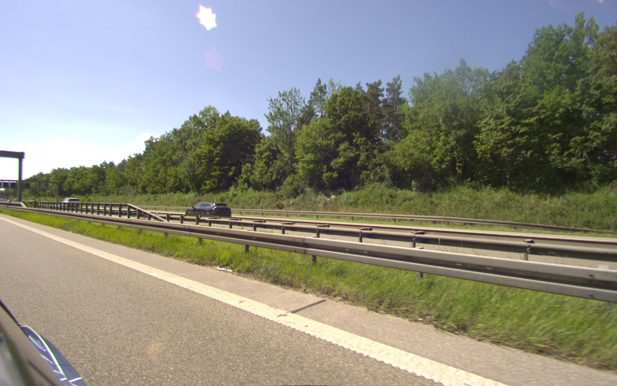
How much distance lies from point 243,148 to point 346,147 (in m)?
22.9

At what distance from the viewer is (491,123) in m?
27.3

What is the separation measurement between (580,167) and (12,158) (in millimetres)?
55721

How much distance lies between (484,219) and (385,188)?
11.0m

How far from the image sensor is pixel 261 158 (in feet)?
156

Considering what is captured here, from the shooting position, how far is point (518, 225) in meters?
19.7

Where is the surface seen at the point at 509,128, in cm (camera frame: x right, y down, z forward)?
(1582, -475, 2467)

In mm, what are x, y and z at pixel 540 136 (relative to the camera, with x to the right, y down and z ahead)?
(19051, -4328, 25766)

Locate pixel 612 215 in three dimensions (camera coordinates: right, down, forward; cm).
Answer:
(1882, 136, 1954)

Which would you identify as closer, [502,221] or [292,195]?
[502,221]

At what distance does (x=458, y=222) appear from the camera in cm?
2190

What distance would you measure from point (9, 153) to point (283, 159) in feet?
105

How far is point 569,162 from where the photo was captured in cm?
2283

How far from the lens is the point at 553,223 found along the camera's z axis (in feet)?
68.2

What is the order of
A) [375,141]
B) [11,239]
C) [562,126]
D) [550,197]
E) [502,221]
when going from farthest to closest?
[375,141]
[562,126]
[550,197]
[502,221]
[11,239]

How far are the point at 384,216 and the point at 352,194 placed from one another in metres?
9.52

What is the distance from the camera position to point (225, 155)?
5310 cm

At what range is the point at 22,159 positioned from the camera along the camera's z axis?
37.5 meters

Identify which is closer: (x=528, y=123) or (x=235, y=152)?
(x=528, y=123)

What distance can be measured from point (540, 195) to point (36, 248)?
97.3ft

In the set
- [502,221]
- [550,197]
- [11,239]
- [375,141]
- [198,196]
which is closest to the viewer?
[11,239]

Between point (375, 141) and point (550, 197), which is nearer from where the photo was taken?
point (550, 197)

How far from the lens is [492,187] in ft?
90.9
